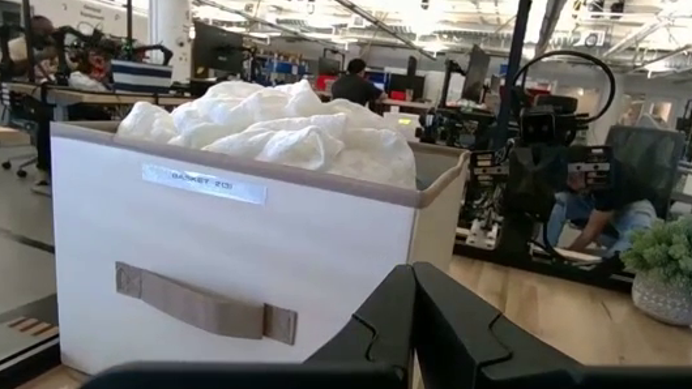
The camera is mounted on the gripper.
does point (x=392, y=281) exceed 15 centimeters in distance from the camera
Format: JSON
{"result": false}
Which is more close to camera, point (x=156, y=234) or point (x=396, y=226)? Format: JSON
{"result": "point (x=396, y=226)"}
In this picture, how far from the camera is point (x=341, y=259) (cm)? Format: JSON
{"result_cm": 27.1}
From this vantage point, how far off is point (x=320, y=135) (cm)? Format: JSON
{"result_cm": 30.7}
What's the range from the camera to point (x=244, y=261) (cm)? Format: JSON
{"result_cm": 29.8}
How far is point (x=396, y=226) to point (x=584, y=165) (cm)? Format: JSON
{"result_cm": 41.0}
